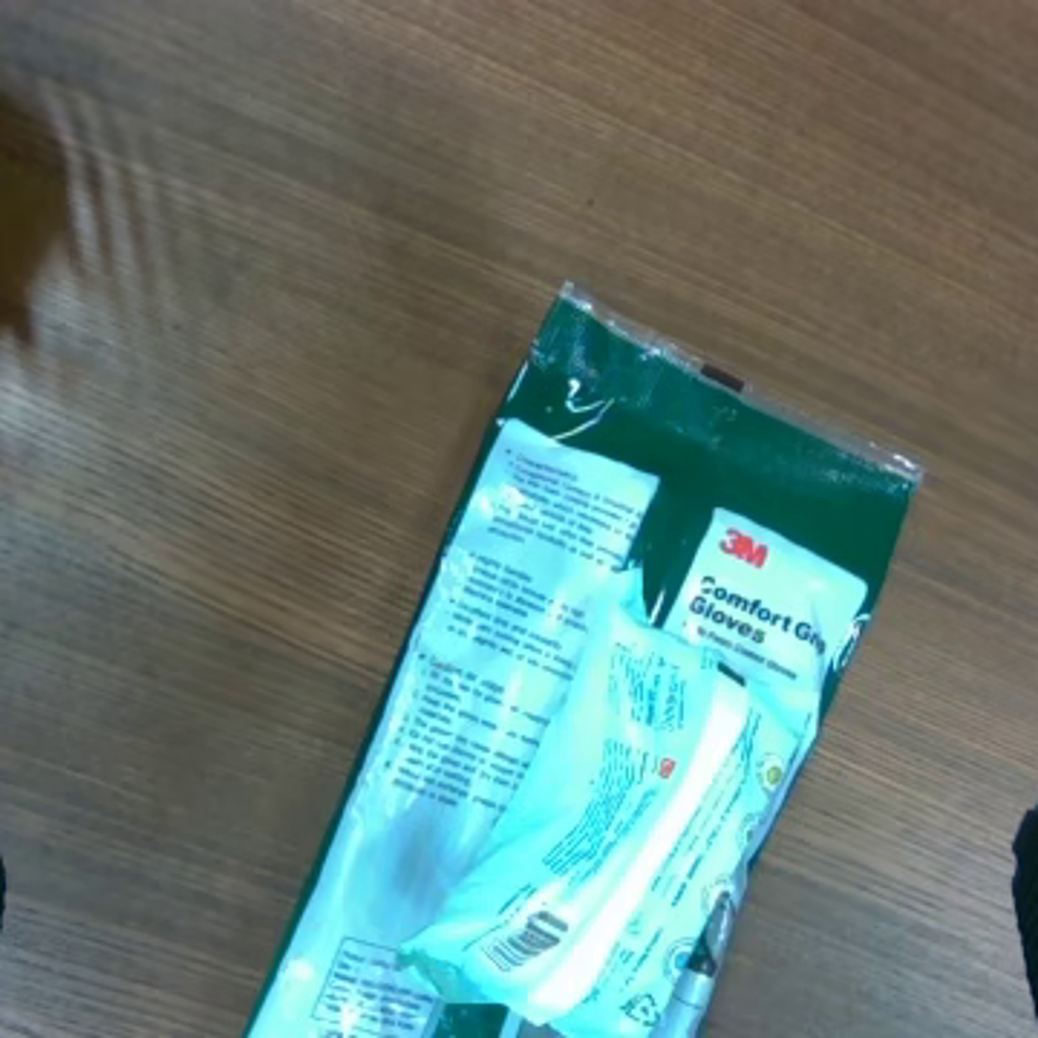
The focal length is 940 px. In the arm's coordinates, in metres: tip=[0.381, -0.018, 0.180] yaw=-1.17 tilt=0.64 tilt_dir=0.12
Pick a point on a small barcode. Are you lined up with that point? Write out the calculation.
Small barcode: pixel (543, 932)
Where the gripper would land if lowered vertically: (401, 732)
Gap right in the image ≈ 0.036 m
Gap up in the image ≈ -0.049 m
Image right, in the arm's axes = (cos(yaw), sin(yaw)) = (cos(-1.17), sin(-1.17)) = (0.390, -0.921)
Image up, in the arm's axes = (-sin(yaw), cos(yaw)) = (0.921, 0.390)
Move = gap right * image right + gap up * image up = 0.036 * (0.390, -0.921) + (-0.049) * (0.921, 0.390) = (-0.031, -0.052) m
Goal = tip + move = (0.381, -0.018) + (-0.031, -0.052) = (0.350, -0.070) m
Distance to move = sqrt((-0.031)^2 + (-0.052)^2) = 0.061 m
Lined up (within 0.02 m)? 0.061 >= 0.02, so no
